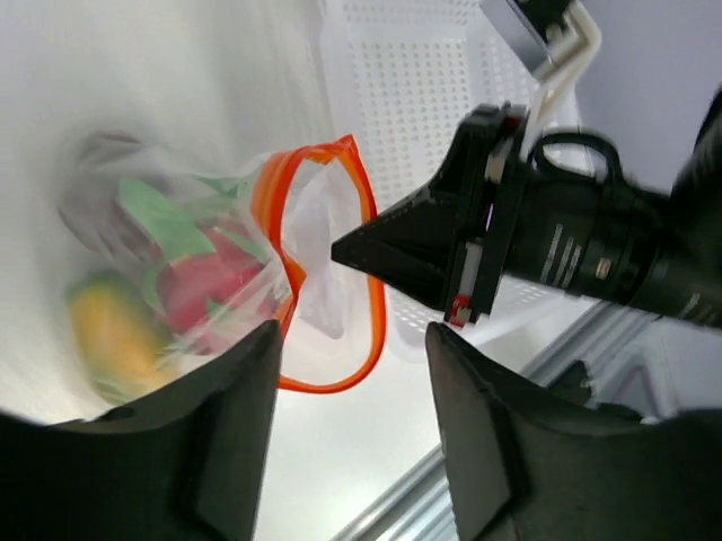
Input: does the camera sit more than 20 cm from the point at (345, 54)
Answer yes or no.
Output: Yes
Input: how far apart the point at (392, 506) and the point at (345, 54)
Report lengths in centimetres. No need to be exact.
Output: Approx. 47 cm
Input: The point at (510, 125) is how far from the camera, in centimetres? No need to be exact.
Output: Approx. 19 cm
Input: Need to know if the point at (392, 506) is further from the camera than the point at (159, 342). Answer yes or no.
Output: Yes
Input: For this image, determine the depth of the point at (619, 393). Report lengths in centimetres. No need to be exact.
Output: Approx. 71 cm
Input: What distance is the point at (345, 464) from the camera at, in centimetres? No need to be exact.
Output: Approx. 47 cm
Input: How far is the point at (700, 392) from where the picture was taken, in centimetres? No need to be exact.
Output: Approx. 76 cm
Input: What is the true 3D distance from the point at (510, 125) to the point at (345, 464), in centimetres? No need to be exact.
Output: Approx. 40 cm
